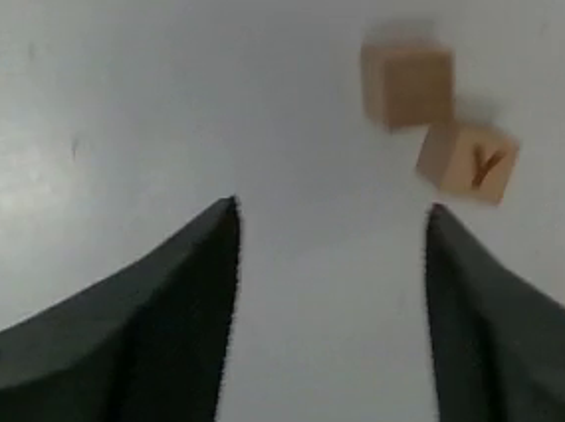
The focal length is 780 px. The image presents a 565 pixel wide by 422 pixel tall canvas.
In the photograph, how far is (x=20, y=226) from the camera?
0.311 metres

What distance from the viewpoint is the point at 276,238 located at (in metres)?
0.336

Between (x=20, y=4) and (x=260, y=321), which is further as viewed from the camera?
(x=260, y=321)

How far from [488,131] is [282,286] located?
4.39 inches

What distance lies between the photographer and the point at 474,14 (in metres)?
0.315

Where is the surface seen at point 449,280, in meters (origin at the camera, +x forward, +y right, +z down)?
(0.106, 0.023, 0.009)

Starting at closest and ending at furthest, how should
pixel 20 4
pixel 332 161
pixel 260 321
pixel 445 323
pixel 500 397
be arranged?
pixel 500 397 < pixel 445 323 < pixel 20 4 < pixel 332 161 < pixel 260 321

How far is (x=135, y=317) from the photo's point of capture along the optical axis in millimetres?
92

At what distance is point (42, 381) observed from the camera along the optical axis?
0.069 m

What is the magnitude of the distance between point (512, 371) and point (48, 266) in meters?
0.271

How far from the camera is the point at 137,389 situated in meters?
0.083

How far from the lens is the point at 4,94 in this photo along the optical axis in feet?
0.952

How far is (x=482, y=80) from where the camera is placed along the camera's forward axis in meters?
0.328

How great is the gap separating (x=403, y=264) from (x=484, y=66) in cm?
9.7

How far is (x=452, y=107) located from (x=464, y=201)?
0.063 meters

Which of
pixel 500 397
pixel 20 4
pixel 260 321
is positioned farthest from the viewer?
pixel 260 321

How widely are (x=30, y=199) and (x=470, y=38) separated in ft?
0.618

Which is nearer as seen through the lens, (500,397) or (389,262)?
(500,397)

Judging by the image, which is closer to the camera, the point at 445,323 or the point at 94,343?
the point at 94,343

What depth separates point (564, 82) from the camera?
1.102 feet

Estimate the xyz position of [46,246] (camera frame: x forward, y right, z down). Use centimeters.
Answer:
(31.6, -9.1, 1.3)

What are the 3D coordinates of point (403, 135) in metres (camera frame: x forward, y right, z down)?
(0.330, 0.052, -0.032)
